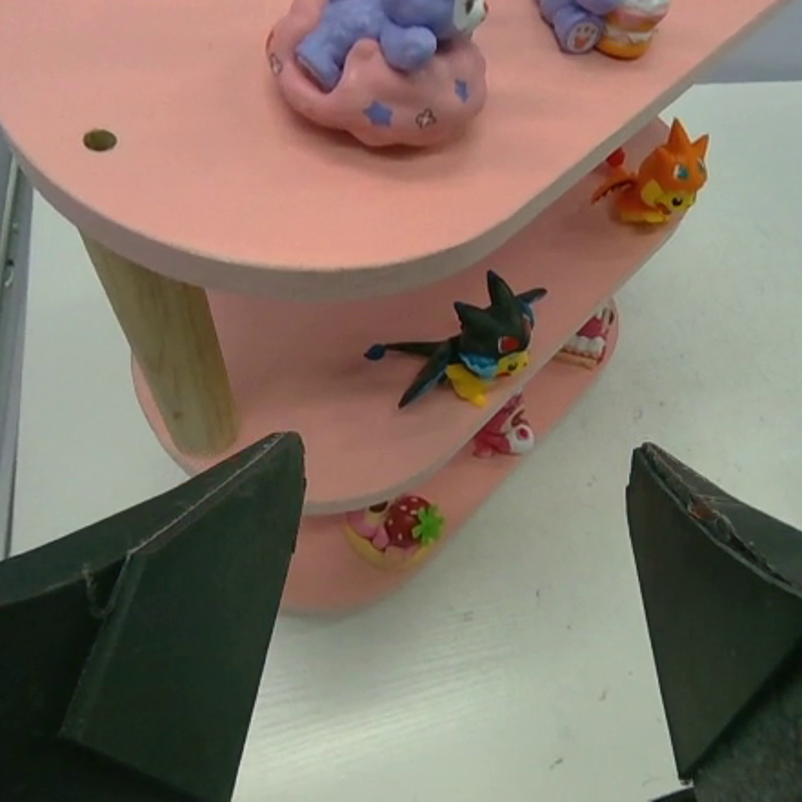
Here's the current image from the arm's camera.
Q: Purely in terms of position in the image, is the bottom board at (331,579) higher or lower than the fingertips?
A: lower
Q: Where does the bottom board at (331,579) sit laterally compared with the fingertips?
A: 3.8 in left
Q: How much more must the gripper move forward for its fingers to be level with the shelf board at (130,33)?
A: 5.0 in
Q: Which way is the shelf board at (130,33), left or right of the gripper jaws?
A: left
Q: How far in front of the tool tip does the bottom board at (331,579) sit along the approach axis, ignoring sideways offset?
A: 4.2 in
